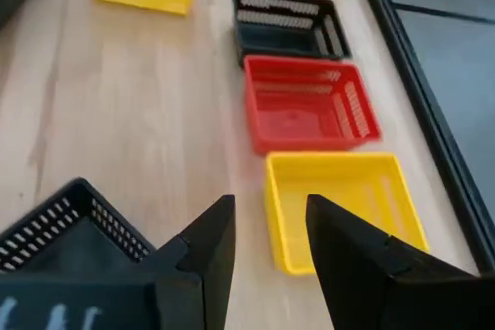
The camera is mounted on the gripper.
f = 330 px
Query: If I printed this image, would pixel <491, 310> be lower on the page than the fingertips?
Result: Yes.
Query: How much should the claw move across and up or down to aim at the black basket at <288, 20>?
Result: Right: 6.2 cm / up: 7.0 cm.
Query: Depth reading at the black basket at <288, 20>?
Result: 47.5 cm.
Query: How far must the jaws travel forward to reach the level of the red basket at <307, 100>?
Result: 33.3 cm.
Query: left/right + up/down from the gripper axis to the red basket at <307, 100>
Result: Right: 8.1 cm / down: 3.1 cm.
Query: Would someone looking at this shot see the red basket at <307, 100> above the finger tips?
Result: Yes.
